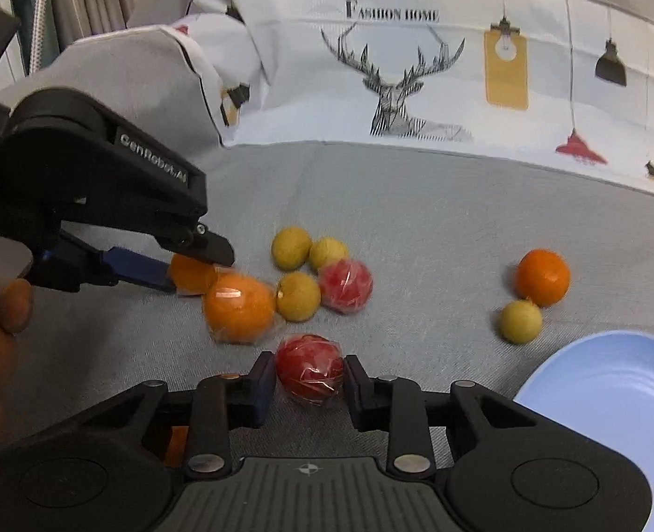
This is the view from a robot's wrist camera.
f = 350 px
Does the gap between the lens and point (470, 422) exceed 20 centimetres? no
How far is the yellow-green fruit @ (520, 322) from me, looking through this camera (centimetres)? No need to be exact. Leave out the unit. 18
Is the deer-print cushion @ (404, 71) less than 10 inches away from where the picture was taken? no
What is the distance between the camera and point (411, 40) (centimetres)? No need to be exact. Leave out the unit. 39
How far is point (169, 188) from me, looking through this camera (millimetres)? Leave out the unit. 119
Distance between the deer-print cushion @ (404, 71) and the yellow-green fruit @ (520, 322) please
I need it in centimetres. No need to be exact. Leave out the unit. 38
